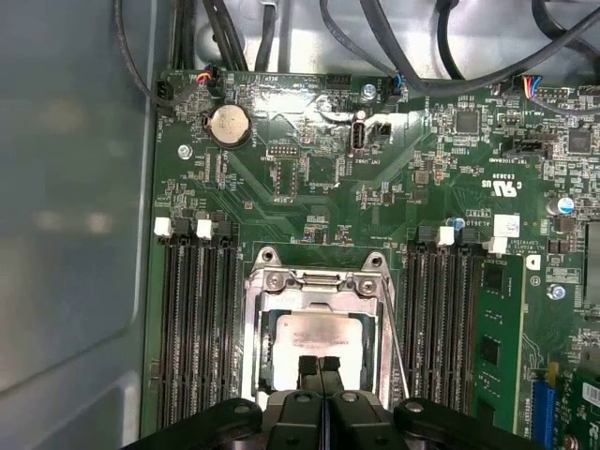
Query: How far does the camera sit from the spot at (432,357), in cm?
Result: 18.7 cm
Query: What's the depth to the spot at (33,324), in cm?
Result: 11.7 cm
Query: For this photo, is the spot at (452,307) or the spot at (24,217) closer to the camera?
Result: the spot at (24,217)
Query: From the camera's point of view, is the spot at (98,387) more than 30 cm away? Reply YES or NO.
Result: NO
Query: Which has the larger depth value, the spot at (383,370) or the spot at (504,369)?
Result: the spot at (383,370)
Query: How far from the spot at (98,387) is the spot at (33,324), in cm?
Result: 5.5 cm
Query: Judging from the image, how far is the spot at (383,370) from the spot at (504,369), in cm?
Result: 5.5 cm
